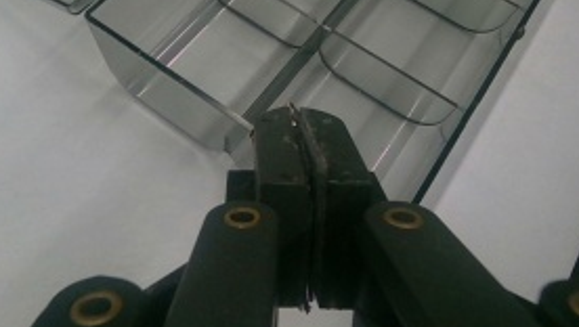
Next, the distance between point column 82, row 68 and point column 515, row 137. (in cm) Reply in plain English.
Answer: distance from point column 82, row 68 to point column 515, row 137 is roughly 18.7 centimeters
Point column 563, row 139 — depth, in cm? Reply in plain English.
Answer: Looking through the camera, point column 563, row 139 is about 20.3 centimeters away.
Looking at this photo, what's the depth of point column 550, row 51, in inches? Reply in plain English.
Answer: From the viewpoint of this photo, point column 550, row 51 is 8.7 inches away.
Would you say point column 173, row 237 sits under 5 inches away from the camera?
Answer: No
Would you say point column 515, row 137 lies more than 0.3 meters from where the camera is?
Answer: No
